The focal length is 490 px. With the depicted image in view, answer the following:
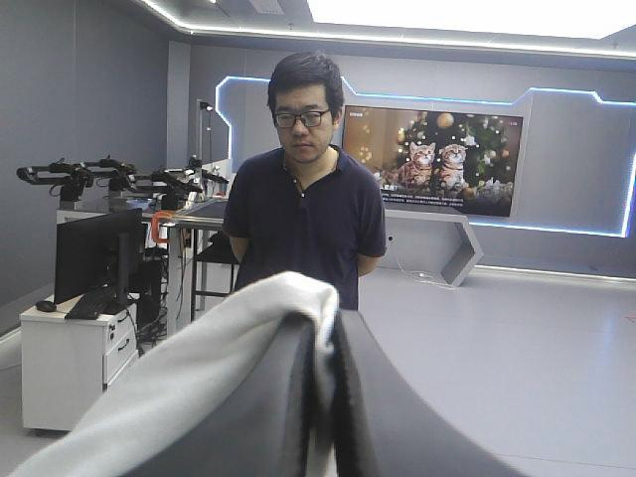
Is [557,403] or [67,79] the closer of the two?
[557,403]

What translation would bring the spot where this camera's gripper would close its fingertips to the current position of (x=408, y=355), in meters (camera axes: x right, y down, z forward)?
(0.622, 0.918, 3.227)

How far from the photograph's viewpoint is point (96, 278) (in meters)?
2.44

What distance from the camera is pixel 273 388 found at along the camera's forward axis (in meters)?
0.08

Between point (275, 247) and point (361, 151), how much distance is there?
14.997 ft

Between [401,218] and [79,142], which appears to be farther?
[401,218]

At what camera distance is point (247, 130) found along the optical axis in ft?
19.07

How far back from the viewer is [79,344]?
2.30m

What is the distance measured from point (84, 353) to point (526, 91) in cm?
498.6

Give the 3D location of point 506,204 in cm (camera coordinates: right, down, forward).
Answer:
(214.1, -12.9, 558.6)

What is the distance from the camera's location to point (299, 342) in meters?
0.10

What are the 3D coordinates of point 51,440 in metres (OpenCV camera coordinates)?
(-1.245, 1.054, 2.317)

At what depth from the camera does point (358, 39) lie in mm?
5503

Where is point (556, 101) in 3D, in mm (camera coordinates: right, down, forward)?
(2587, -1229, 5345)

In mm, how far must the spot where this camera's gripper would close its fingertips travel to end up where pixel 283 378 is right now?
38

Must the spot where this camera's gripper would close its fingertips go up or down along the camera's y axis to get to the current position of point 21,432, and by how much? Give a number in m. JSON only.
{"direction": "down", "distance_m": 1.007}

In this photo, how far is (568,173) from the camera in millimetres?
5417

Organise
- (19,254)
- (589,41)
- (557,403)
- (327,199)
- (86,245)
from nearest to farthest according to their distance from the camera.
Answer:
(327,199) → (86,245) → (557,403) → (19,254) → (589,41)

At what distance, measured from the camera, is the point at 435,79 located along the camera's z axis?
5576mm

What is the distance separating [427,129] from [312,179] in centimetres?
456.7

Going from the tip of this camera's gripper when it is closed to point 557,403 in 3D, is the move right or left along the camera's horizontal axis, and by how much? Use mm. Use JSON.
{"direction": "right", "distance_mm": 1386}

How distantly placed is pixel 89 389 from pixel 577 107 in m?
5.27

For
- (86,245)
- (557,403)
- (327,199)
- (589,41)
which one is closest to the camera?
(327,199)

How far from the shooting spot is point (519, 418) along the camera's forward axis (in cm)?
267.8

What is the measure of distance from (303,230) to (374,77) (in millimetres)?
4695

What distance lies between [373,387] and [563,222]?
6.06m

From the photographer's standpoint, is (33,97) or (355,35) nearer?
(33,97)
